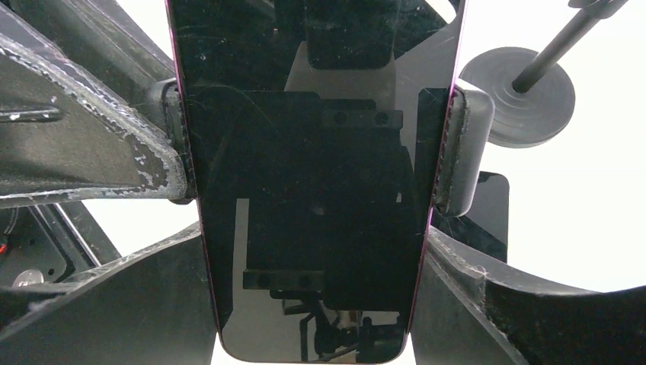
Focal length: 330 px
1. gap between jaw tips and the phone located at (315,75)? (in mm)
84
